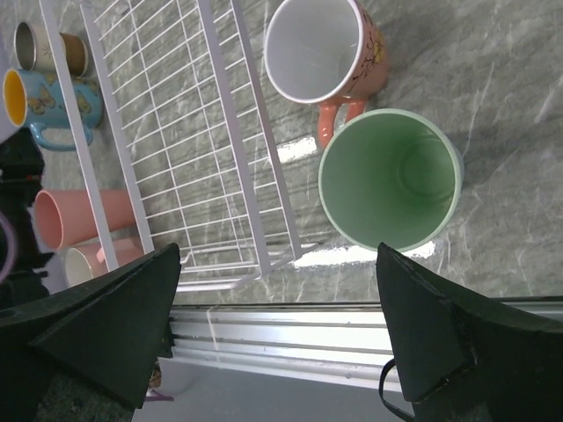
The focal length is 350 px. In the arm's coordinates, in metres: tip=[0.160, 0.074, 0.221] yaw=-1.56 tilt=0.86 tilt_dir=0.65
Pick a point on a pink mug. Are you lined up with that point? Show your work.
Pink mug: at (321, 53)
Spot straight below the gripper: (416, 188)
Offset right in the image ≈ -0.085 m
Offset up in the image ≈ 0.122 m
Image right, in the arm's axes = (cos(yaw), sin(yaw)) = (cos(-1.56), sin(-1.56)) = (0.011, -1.000)
Image up, in the arm's axes = (-sin(yaw), cos(yaw)) = (1.000, 0.011)
Move = offset right · image right + offset up · image up = -0.085 · (0.011, -1.000) + 0.122 · (1.000, 0.011) = (0.121, 0.086) m
New position = tip + move = (0.160, 0.074) + (0.121, 0.086) = (0.281, 0.160) m
Distance to move = √(0.121² + 0.086²) = 0.148 m
Lined up (within 0.02 m)? 0.148 ≥ 0.02, so no
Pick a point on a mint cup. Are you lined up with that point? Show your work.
Mint cup: at (391, 181)
Spot straight below the gripper: (416, 188)
Offset right in the image ≈ -0.017 m
Offset up in the image ≈ 0.007 m
Image right, in the arm's axes = (cos(yaw), sin(yaw)) = (cos(-1.56), sin(-1.56)) = (0.011, -1.000)
Image up, in the arm's axes = (-sin(yaw), cos(yaw)) = (1.000, 0.011)
Move = offset right · image right + offset up · image up = -0.017 · (0.011, -1.000) + 0.007 · (1.000, 0.011) = (0.007, 0.017) m
New position = tip + move = (0.160, 0.074) + (0.007, 0.017) = (0.167, 0.091) m
Distance to move = √(0.007² + 0.017²) = 0.018 m
Lined up (within 0.02 m)? 0.018 < 0.02, so yes
